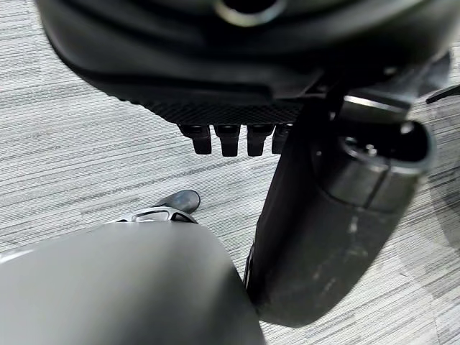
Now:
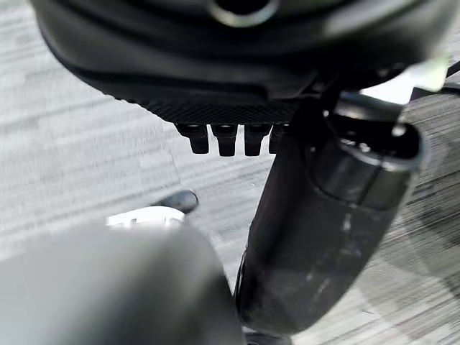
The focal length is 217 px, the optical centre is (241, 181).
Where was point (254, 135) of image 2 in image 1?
on the gripper
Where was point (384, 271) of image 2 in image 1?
[417, 241]
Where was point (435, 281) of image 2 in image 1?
[452, 251]
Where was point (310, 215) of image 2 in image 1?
on the gripper
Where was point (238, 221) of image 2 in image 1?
hidden
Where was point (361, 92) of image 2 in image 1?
moved
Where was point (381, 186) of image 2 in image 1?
on the gripper
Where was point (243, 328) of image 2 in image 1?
on the gripper
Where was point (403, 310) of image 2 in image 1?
[429, 274]
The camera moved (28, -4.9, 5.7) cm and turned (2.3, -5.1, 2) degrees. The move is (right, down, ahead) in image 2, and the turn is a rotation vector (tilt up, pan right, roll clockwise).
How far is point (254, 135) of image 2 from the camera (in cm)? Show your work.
Match in image 1: it moves with the camera, so can't triangulate
Estimated depth ≈ 13.4 cm
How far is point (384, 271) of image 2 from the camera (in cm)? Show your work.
Match in image 1: (417, 241)
Lens distortion: small
Without the rotation = (417, 241) rotated by (-2.3, 5.1, -2) degrees = (457, 249)
Shift in x = 457 − 384 = 73 px
Pixels from centre = 457 − 241 = 216 px
Depth = (focal length × move right − pixels from centre × move ahead) ÷ shift = (217 × 28 − 216 × 5.7) ÷ 73 = (6076 − 1231.2) ÷ 73 = 4844.8 ÷ 73 = 66.4 cm
